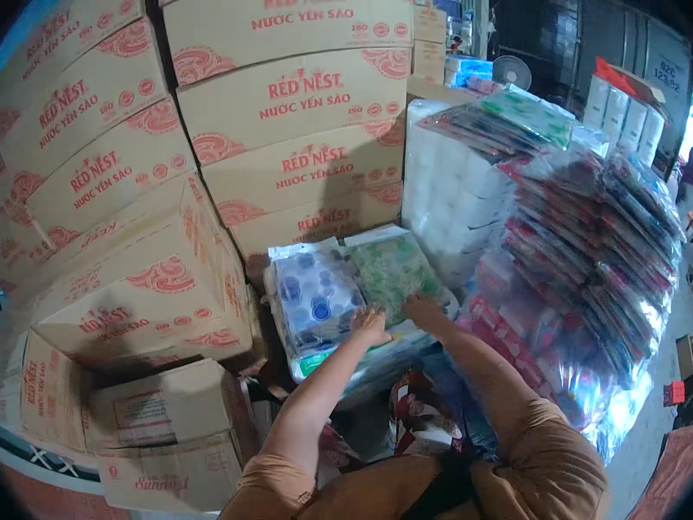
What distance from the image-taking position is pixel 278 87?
50.7 centimetres

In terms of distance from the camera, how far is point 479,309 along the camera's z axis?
1.728ft

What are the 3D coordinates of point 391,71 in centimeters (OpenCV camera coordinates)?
(11.3, -48.5, 55.2)

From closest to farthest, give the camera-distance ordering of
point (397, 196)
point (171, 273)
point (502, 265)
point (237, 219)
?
point (171, 273) < point (502, 265) < point (237, 219) < point (397, 196)

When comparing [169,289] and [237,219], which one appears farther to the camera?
[237,219]

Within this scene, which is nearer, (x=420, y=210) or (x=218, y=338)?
(x=218, y=338)

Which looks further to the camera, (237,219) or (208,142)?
(237,219)

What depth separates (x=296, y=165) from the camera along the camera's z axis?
0.69 m

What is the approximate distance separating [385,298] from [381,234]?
0.815 ft

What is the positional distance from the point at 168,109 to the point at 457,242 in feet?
2.63

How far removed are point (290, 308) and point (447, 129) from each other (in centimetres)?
56.4

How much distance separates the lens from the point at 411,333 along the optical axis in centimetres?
67.8

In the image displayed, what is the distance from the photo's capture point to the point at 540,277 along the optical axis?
402mm

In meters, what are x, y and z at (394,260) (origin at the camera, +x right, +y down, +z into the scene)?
(0.140, 0.000, 0.771)

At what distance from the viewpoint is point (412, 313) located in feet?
1.94

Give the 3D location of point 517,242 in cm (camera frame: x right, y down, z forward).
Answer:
(33.5, -3.5, 44.3)

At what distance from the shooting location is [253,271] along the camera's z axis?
2.873ft

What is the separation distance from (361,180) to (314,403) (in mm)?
650

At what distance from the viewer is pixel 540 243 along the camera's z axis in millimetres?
398

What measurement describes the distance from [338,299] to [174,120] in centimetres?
61.0

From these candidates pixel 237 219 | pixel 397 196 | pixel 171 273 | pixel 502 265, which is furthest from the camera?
pixel 397 196

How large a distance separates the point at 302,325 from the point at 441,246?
1.454ft

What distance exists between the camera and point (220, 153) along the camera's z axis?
0.57 m
